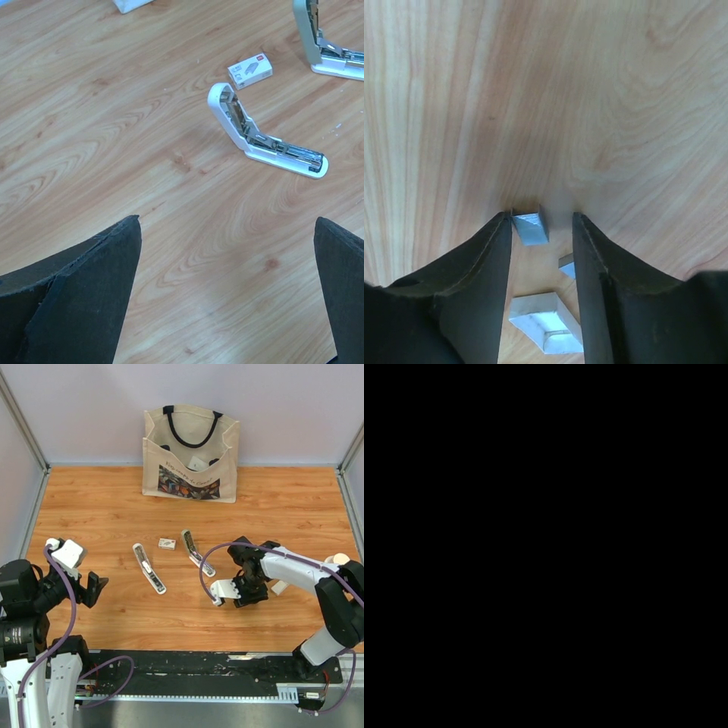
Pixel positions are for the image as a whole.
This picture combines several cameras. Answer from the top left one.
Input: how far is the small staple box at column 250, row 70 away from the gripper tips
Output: 342 mm.
